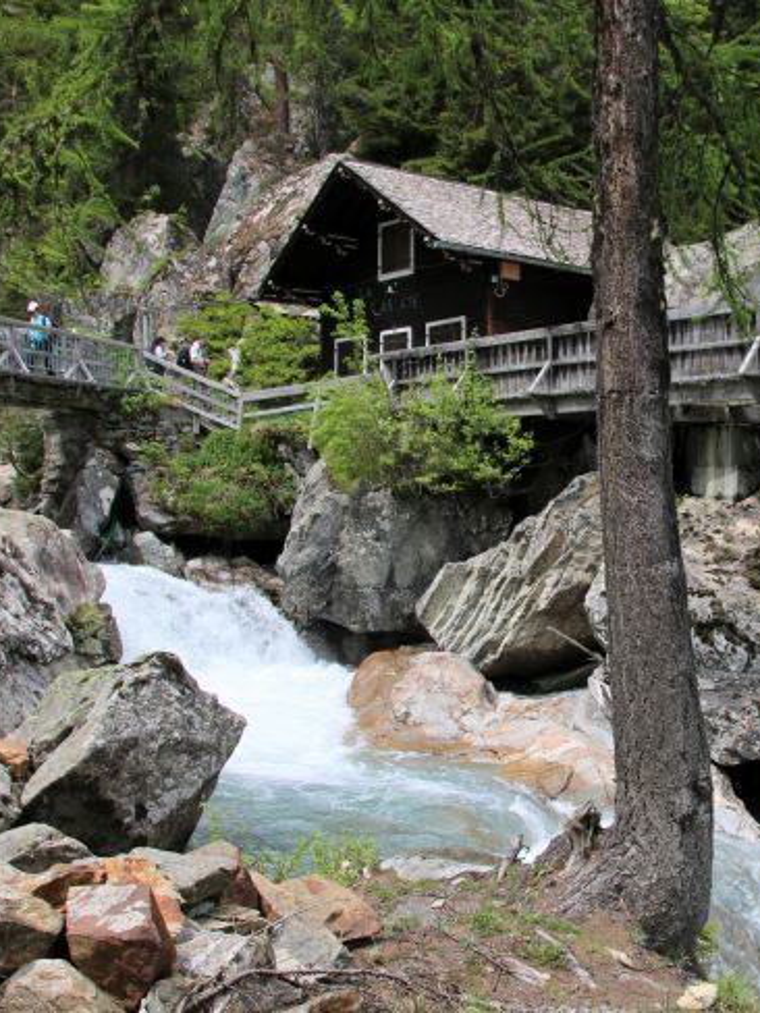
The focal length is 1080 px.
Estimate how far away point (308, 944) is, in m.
5.137
